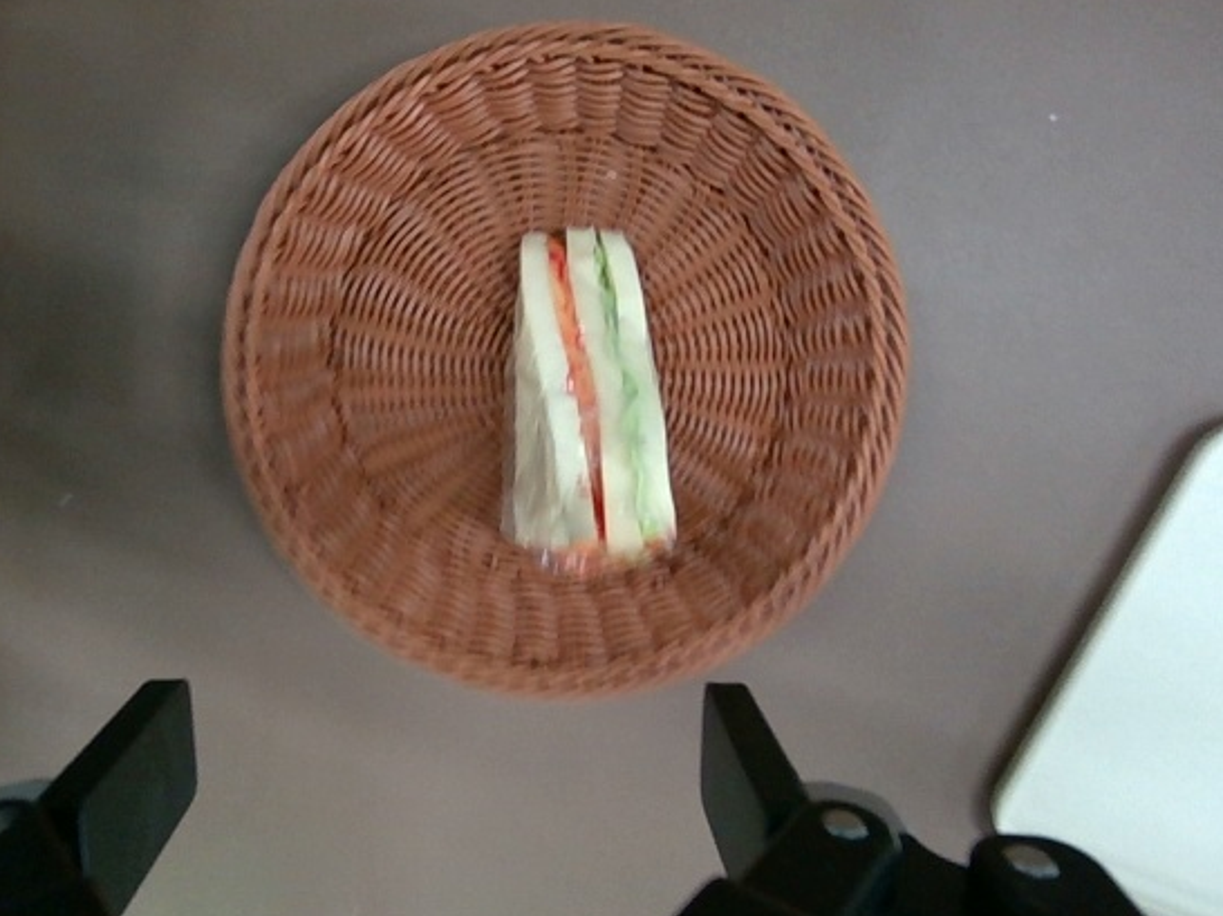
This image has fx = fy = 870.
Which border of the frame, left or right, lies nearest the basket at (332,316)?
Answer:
left
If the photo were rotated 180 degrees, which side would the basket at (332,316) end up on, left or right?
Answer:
right
